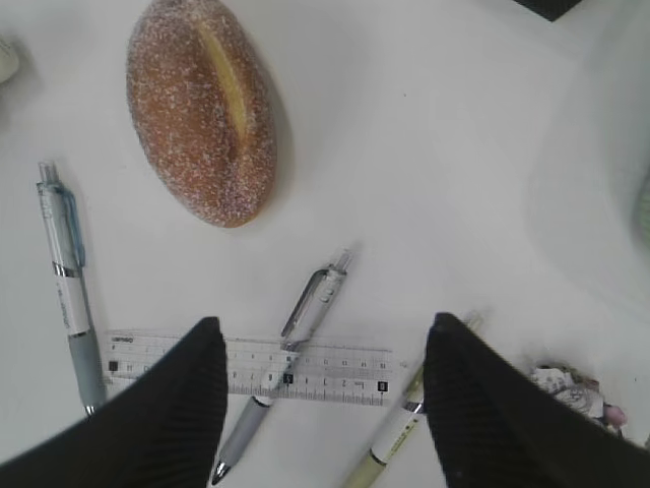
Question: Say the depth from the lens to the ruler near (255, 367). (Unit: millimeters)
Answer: About 271 millimeters from the camera.

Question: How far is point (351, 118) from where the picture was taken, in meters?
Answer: It's about 0.270 meters away.

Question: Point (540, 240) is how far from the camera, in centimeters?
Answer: Estimated at 27.0 centimeters.

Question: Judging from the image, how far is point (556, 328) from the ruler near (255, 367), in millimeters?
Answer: My estimate is 165 millimeters.

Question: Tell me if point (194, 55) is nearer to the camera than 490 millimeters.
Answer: yes

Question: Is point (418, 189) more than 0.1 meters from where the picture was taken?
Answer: yes

